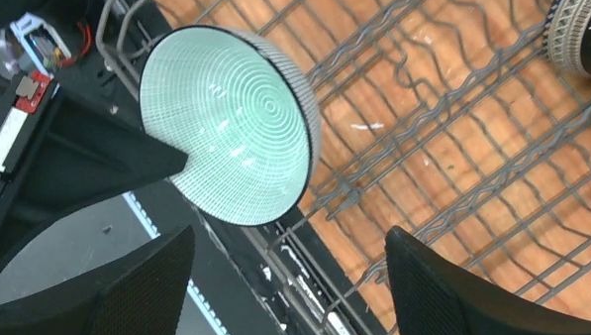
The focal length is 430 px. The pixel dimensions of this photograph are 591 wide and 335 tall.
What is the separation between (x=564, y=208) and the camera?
1.367 ft

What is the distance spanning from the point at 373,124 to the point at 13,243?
13.27 inches

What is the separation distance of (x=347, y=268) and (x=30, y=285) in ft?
1.282

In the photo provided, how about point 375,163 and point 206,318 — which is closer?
point 375,163

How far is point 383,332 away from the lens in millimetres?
453

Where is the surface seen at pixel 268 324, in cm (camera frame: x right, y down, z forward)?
(-3.0, 17.6, 47.3)

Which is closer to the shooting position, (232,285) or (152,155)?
(152,155)

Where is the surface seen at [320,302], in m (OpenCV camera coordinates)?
(0.028, 0.149, 0.466)

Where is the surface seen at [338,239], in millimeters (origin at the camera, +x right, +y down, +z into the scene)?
(46, 78, 458)

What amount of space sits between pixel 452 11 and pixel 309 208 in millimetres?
251

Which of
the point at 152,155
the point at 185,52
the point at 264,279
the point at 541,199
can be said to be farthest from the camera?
the point at 264,279

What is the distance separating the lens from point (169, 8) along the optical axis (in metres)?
0.484

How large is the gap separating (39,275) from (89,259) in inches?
2.88

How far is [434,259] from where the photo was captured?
107mm

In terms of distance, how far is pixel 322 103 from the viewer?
458 millimetres

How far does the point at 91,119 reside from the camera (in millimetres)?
228

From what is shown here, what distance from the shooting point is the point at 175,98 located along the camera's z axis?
249 mm

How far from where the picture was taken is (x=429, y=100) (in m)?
0.438

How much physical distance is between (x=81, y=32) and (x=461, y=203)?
1.521ft

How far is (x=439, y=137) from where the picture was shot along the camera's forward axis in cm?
43.7

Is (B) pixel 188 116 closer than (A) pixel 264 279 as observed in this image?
Yes

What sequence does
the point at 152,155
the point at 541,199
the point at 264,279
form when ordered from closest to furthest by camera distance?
1. the point at 152,155
2. the point at 541,199
3. the point at 264,279

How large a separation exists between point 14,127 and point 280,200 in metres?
0.130
